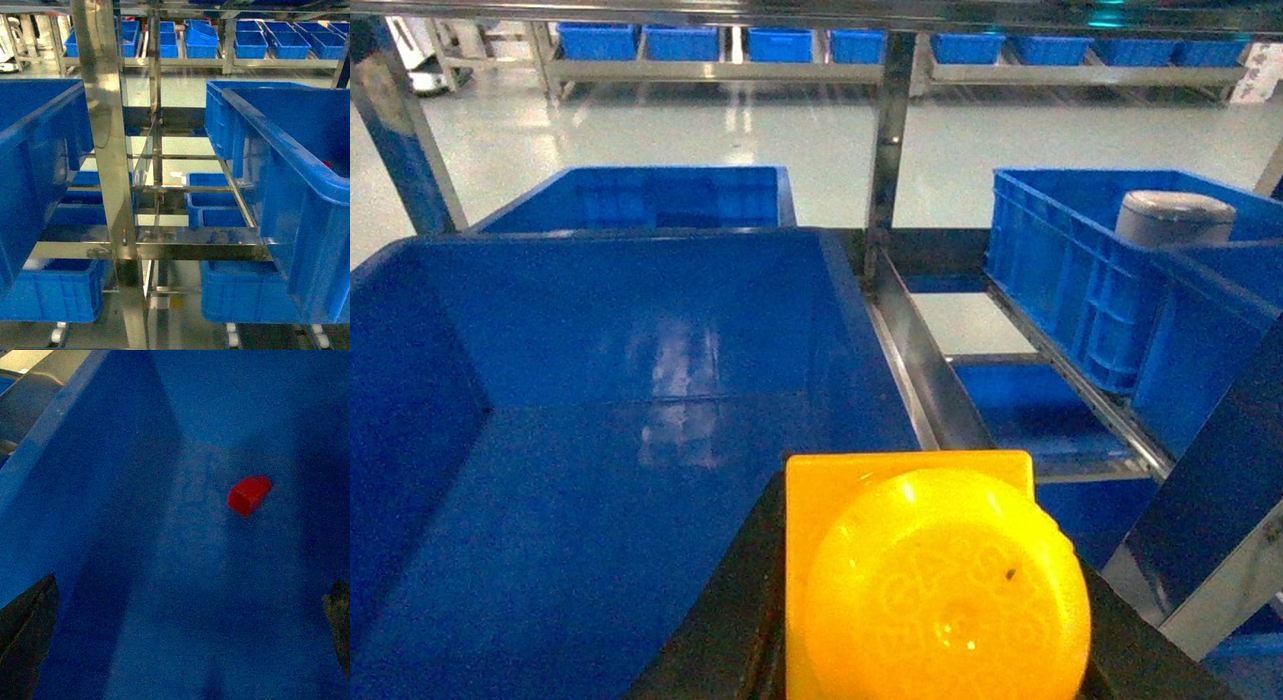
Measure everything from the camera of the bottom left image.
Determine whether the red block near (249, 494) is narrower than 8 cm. Yep
